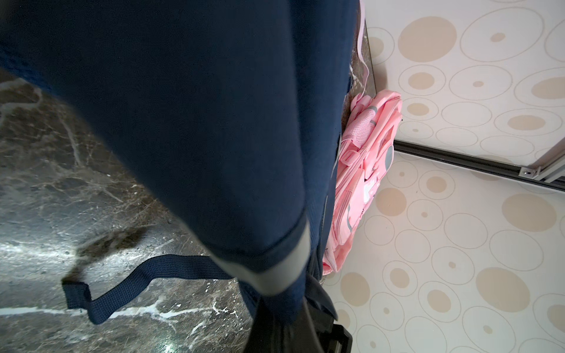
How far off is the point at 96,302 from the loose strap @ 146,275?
A straight line from the loose strap @ 146,275 to the point at 96,302 would be 0.037 meters long.
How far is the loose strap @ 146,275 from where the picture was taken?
The loose strap @ 146,275 lies at roughly 0.190 meters from the camera.
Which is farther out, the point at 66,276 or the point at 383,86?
Of the point at 66,276 and the point at 383,86, the one farther from the camera is the point at 383,86.
